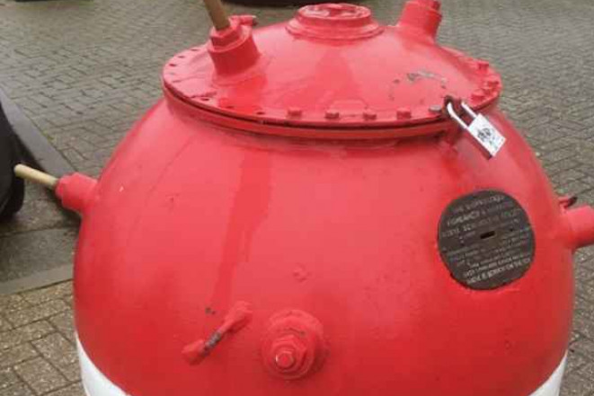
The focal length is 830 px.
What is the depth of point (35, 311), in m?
4.250
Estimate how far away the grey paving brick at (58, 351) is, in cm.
394.7
